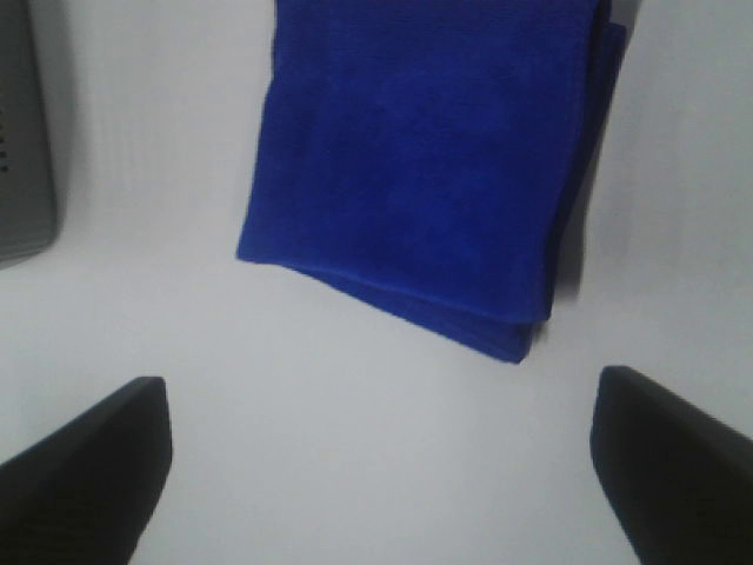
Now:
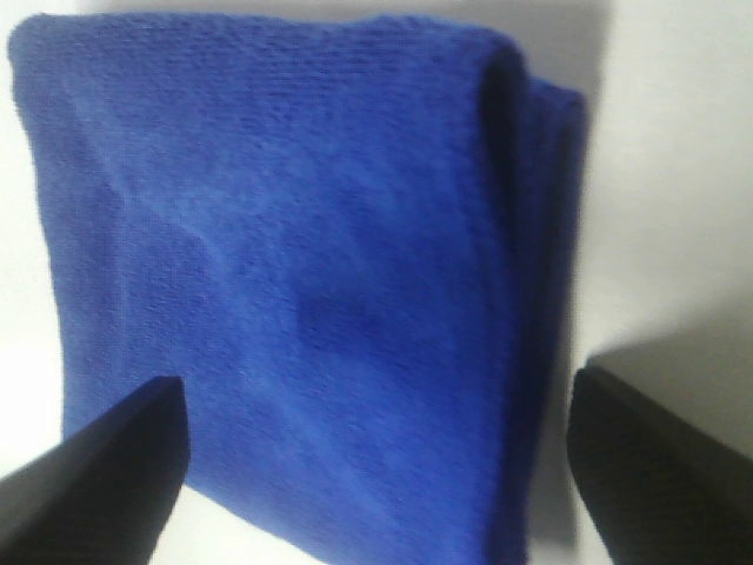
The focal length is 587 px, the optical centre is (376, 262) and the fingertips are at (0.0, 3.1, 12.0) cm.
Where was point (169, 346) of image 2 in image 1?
[342, 178]
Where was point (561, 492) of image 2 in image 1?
[576, 254]
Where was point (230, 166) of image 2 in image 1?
[435, 54]
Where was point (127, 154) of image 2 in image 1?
[356, 54]
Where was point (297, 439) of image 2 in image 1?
[424, 229]
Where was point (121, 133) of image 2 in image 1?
[358, 41]
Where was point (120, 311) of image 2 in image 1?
[310, 157]
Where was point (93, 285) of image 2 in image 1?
[294, 141]
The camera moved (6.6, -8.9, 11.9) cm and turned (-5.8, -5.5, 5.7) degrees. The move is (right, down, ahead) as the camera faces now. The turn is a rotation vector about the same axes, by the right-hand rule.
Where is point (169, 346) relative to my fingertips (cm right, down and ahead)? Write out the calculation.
In image 1: (342, 178)
Lens distortion: small
With the camera's turn undone = (342, 178) rotated by (5.8, 5.5, -5.7) degrees = (387, 118)
Parallax in y = 118 - 346 = -228 px
Pixels from centre = 118 - 262 = -144 px
Depth = (focal length × move down - pixels from centre × move ahead) / parallax = (587 × (-8.9) - (-144) × 11.9) / (-228) = (-5224.3 - (-1713.6)) / (-228) = -3510.7 / (-228) = 15.4 cm
Right of the camera = (x - centre x) × depth / focal length = (169 - 376) × 15.4 / 587 = -5.4 cm
Down from the camera = (y - centre y) × depth / focal length = (346 - 262) × 15.4 / 587 = 2.2 cm
From the fingertips = (right, down, depth) - fingertips = (-5.4, 2.2, 15.4) - (0.0, 3.1, 12.0) = (-5.4, -0.9, 3.4) cm
Between the fingers? no
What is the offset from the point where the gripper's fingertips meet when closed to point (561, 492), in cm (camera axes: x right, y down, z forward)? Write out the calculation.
In image 1: (576, 254)
Lens distortion: small
With the camera's turn undone = (576, 254) rotated by (5.8, 5.5, -5.7) degrees = (638, 169)
Parallax in y = 169 - 492 = -323 px
Pixels from centre = 169 - 262 = -93 px
Depth = (focal length × move down - pixels from centre × move ahead) / parallax = (587 × (-8.9) - (-93) × 11.9) / (-323) = (-5224.3 - (-1106.7)) / (-323) = -4117.6 / (-323) = 12.7 cm
Right of the camera = (x - centre x) × depth / focal length = (561 - 376) × 12.7 / 587 = 4.0 cm
Down from the camera = (y - centre y) × depth / focal length = (492 - 262) × 12.7 / 587 = 5.0 cm
From the fingertips = (right, down, depth) - fingertips = (4.0, 5.0, 12.7) - (0.0, 3.1, 12.0) = (4.0, 1.9, 0.7) cm
Between the fingers? no
